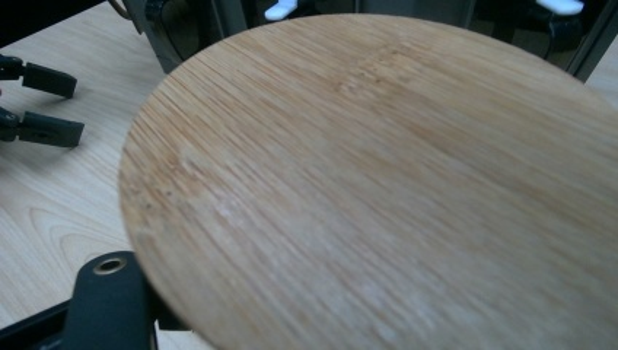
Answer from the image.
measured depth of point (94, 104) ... 32.1cm
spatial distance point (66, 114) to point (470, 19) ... 35.8cm
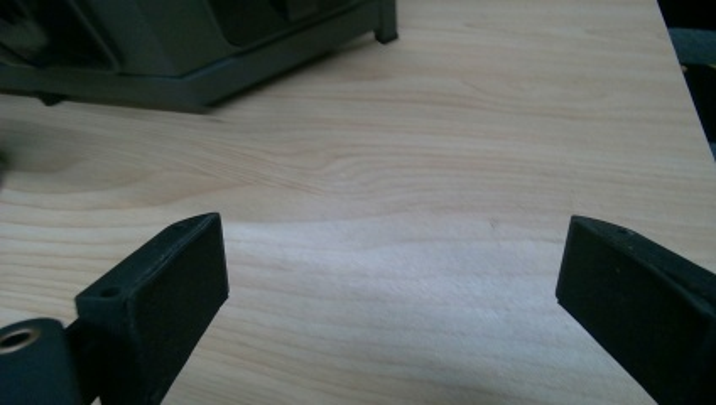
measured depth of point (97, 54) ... 19.3cm
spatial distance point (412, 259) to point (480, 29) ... 17.9cm
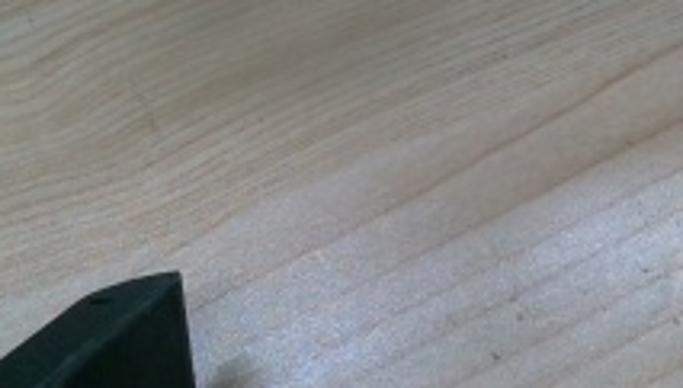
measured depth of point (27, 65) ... 14.2cm
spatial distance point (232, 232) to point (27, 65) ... 5.6cm
